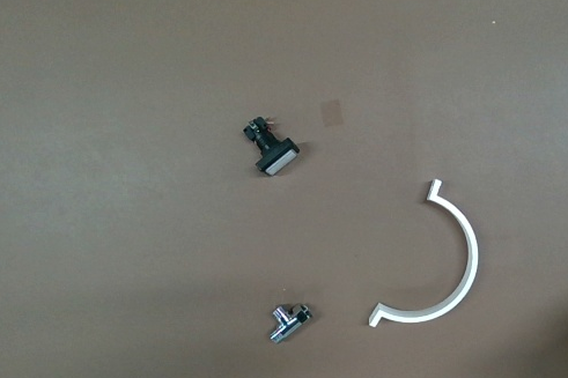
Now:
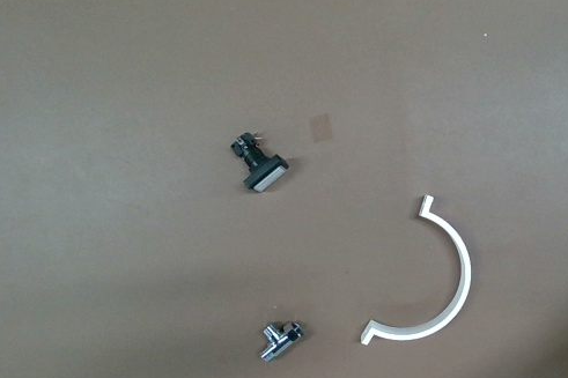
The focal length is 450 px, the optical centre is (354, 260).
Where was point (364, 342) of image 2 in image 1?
[372, 325]
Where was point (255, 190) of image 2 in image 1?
[266, 173]
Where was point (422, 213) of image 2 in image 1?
[431, 197]
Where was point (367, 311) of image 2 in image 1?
[375, 294]
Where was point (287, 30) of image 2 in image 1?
[300, 17]
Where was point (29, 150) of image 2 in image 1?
[47, 133]
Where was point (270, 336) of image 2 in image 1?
[279, 318]
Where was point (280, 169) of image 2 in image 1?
[291, 152]
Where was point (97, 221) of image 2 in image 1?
[112, 203]
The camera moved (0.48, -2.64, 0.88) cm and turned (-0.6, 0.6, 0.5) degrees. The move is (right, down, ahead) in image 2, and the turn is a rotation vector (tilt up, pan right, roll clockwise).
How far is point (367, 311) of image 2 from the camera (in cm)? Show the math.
In image 1: (375, 294)
Lens distortion: small
With the camera's turn undone = (375, 294) rotated by (0.6, -0.6, -0.5) degrees = (371, 289)
Disparity in y = 289 - 311 = -22 px
Pixels from centre = 289 - 260 = 29 px
Depth = (focal length · move down - pixels from centre · move ahead) / disparity = (450 · (-2.64) - 29 · 0.88) / (-22) = (-1188 - 25.52) / (-22) = -1213.52 / (-22) = 55.2 cm
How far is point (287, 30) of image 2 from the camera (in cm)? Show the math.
In image 1: (300, 17)
Lens distortion: small
With the camera's turn undone = (300, 17) rotated by (0.6, -0.6, -0.5) degrees = (293, 11)
Disparity in y = 11 - 30 = -19 px
Pixels from centre = 11 - 260 = -249 px
Depth = (focal length · move down - pixels from centre · move ahead) / disparity = (450 · (-2.64) - (-249) · 0.88) / (-19) = (-1188 - (-219.12)) / (-19) = -968.88 / (-19) = 51.0 cm
